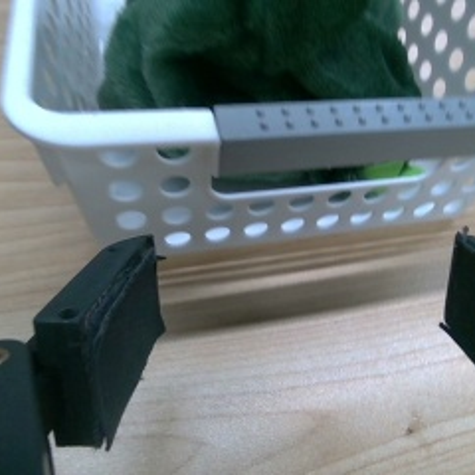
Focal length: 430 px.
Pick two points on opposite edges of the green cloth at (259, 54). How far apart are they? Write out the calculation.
True span ≈ 11.1 cm
Opposite edges: (105, 54), (406, 54)
Span in pixels = 406 - 105 = 301 px
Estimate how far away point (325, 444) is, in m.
0.134
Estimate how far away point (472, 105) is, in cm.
11.8
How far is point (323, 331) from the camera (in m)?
0.156
